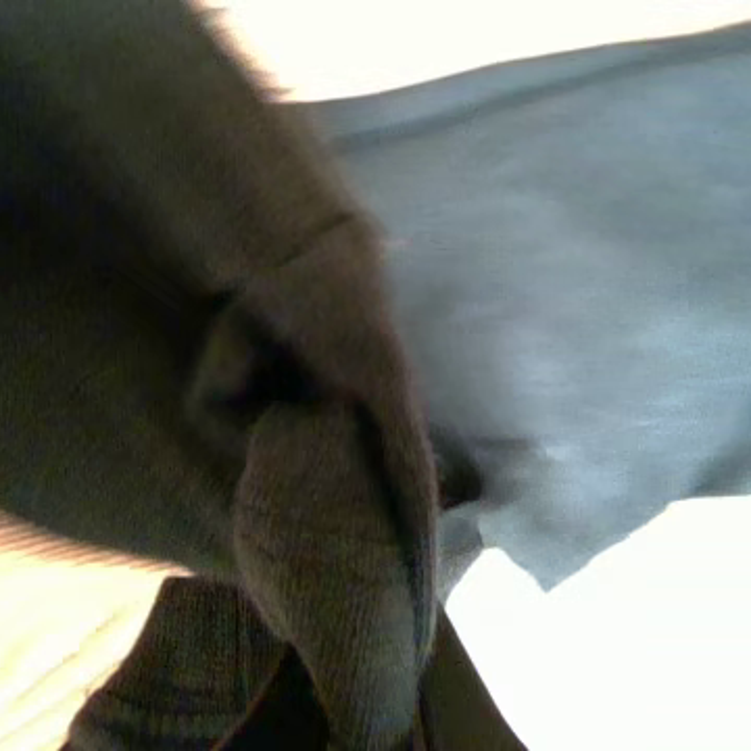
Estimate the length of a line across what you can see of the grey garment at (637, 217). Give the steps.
Actual span ≈ 14.2 cm
Edges: (602, 49), (696, 494)
Apparent span = √((696 - 602)² + (494 - 49)²) = 455 px
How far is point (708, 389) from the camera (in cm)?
20.9
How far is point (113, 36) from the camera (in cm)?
15.1
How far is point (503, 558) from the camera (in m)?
0.232
